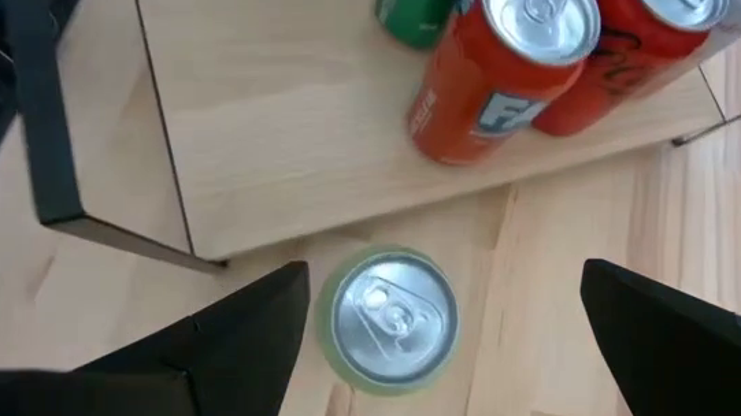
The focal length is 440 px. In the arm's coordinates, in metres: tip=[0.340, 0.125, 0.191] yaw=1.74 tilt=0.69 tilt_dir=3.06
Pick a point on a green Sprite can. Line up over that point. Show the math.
Green Sprite can: at (386, 307)
Spot straight below the gripper: (395, 300)
Error right in the image ≈ -0.004 m
Error up in the image ≈ -0.003 m
Image right, in the arm's axes = (cos(yaw), sin(yaw)) = (cos(1.74), sin(1.74)) = (-0.168, 0.986)
Image up, in the arm's axes = (-sin(yaw), cos(yaw)) = (-0.986, -0.168)
Move = error right · image right + error up · image up = -0.004 · (-0.168, 0.986) + (-0.003) · (-0.986, -0.168) = (0.004, -0.003) m
Target = tip + move = (0.340, 0.125) + (0.004, -0.003) = (0.344, 0.122) m
Distance to move = √(0.004² + (-0.003)²) = 0.005 m
Lined up already (within 0.02 m)? 0.005 < 0.02, so yes
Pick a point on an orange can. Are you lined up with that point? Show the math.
Orange can: at (519, 39)
Spot straight below the gripper: (395, 300)
Error right in the image ≈ 0.042 m
Error up in the image ≈ 0.102 m
Image right, in the arm's axes = (cos(yaw), sin(yaw)) = (cos(1.74), sin(1.74)) = (-0.168, 0.986)
Image up, in the arm's axes = (-sin(yaw), cos(yaw)) = (-0.986, -0.168)
Move = error right · image right + error up · image up = 0.042 · (-0.168, 0.986) + 0.102 · (-0.986, -0.168) = (-0.108, 0.024) m
Target = tip + move = (0.340, 0.125) + (-0.108, 0.024) = (0.232, 0.149) m
Distance to move = √((-0.108)² + 0.024²) = 0.111 m
Lined up (within 0.02 m)? 0.111 ≥ 0.02, so no
